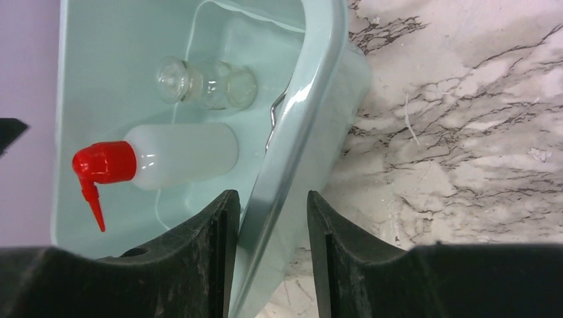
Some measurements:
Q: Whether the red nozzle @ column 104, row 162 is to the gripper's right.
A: No.
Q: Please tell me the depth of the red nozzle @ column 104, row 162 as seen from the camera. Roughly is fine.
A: 21 cm.
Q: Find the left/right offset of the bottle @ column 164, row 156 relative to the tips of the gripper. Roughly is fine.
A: 10 cm left.
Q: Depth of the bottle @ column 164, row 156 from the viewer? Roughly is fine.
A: 25 cm.
